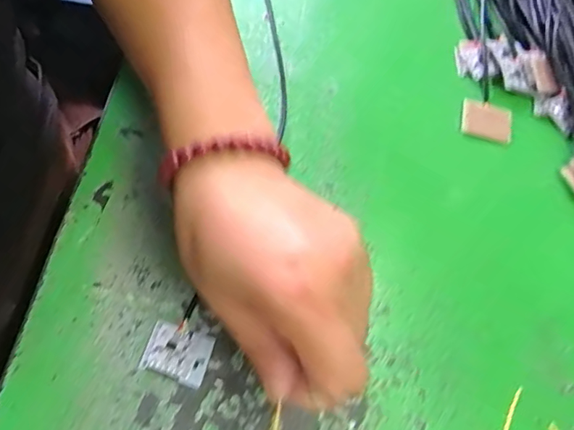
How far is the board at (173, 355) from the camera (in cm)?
23.8
